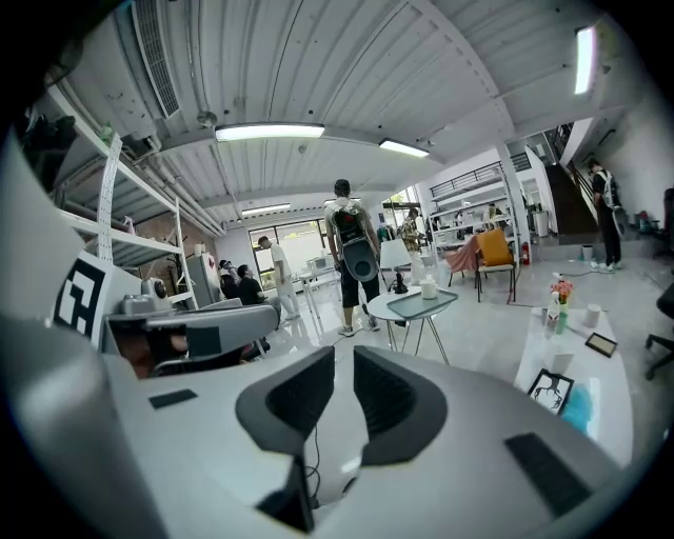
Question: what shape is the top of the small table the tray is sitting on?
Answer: the table top looks round.

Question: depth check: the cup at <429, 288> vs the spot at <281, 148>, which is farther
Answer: spot at <281, 148>

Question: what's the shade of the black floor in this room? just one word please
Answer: white

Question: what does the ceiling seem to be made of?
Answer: corrugated metal panels

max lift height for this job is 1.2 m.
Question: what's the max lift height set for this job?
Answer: 1.2 m

